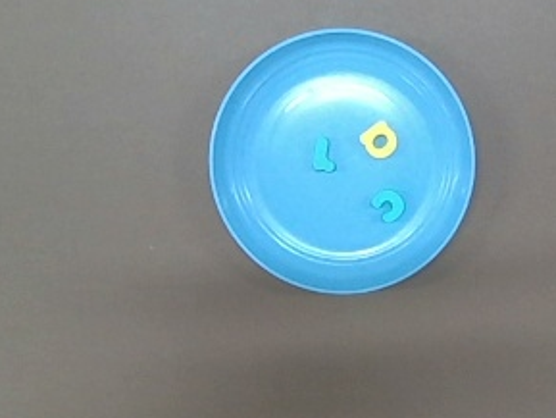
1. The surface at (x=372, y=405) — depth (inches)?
about 23.7 in
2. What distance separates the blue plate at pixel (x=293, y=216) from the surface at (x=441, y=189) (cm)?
about 11.6 cm
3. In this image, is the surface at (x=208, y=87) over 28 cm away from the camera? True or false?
true
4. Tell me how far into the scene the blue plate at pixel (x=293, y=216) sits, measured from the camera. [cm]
about 58.0 cm
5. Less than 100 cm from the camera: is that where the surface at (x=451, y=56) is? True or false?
true
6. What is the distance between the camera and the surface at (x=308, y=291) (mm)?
about 595 mm
